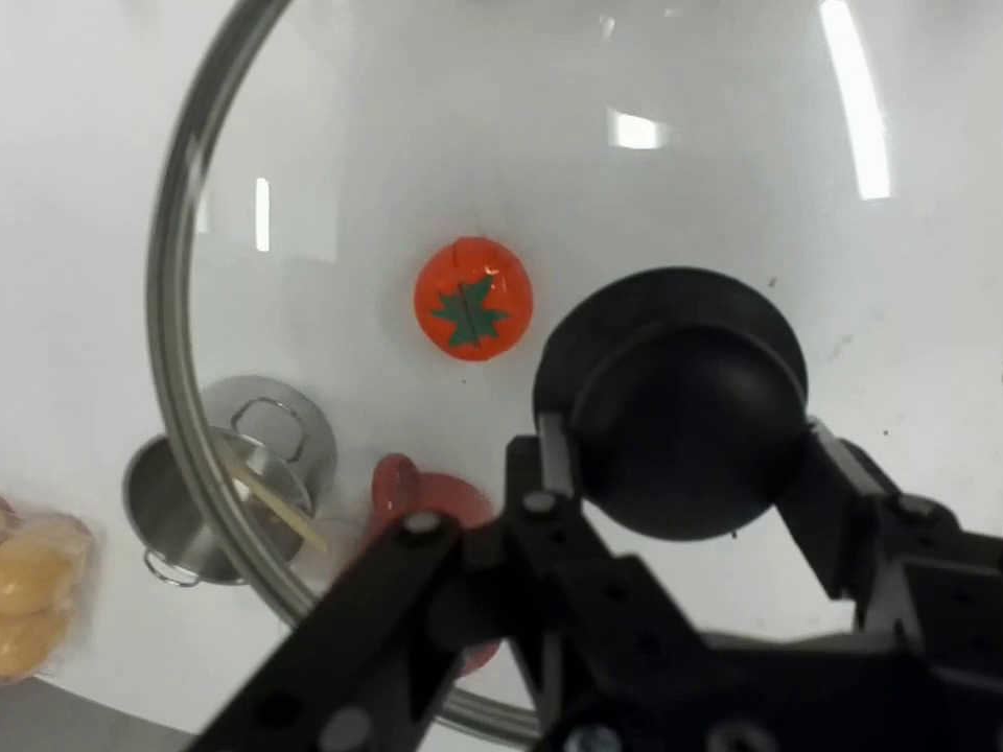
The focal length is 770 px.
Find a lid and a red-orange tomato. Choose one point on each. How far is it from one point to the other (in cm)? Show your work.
Lid: pixel (451, 158), depth ≈ 38.6 cm
Red-orange tomato: pixel (474, 288), depth ≈ 37.8 cm
Offset in the image plane ≈ 6.8 cm
Depth offset = 38.6 − 37.8 = 0.8 cm
Distance = √(offset in the image plane² + depth offset²) = √(6.8² + 0.8²) = 6.8 cm
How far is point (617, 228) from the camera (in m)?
0.399
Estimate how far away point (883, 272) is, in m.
0.406
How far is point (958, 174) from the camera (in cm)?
38.5
